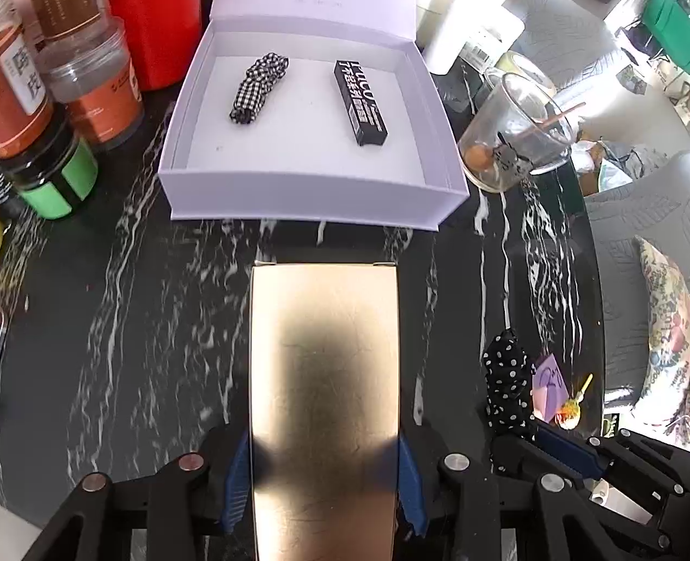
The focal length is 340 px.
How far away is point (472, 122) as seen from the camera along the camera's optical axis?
288 mm

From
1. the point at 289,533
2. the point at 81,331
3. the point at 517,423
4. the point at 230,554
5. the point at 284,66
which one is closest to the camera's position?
the point at 289,533

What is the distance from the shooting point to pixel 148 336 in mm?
202

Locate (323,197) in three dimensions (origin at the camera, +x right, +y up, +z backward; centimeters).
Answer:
(-1.5, 5.9, -23.4)

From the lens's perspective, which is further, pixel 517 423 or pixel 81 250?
pixel 81 250

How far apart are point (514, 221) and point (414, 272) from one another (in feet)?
0.490

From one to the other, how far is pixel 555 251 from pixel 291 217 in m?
0.294

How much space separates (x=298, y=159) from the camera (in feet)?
0.898

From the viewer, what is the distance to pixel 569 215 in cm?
36.3

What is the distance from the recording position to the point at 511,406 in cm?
14.2

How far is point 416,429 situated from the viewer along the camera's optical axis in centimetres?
9.3

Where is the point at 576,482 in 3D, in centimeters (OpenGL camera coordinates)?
(10.5, -8.5, -10.1)

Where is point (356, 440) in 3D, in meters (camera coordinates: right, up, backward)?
(0.004, -0.046, -0.089)

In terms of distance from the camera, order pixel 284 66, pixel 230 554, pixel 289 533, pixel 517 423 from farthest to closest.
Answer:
pixel 284 66 > pixel 230 554 > pixel 517 423 > pixel 289 533

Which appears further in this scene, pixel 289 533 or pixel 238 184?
pixel 238 184

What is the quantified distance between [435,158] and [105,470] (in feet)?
1.209

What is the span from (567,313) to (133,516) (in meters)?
0.391

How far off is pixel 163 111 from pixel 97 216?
0.413 ft

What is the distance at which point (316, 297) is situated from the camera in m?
0.097

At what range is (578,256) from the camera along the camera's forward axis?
0.343 metres

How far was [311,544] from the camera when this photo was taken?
80mm

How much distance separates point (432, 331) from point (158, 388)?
20.8 centimetres

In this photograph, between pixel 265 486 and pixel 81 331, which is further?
pixel 81 331
